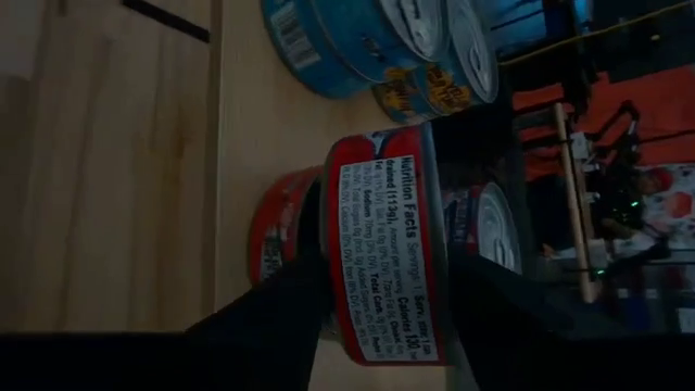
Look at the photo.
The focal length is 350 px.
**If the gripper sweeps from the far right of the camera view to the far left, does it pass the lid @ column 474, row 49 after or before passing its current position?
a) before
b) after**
a

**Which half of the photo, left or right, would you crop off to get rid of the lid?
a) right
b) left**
a

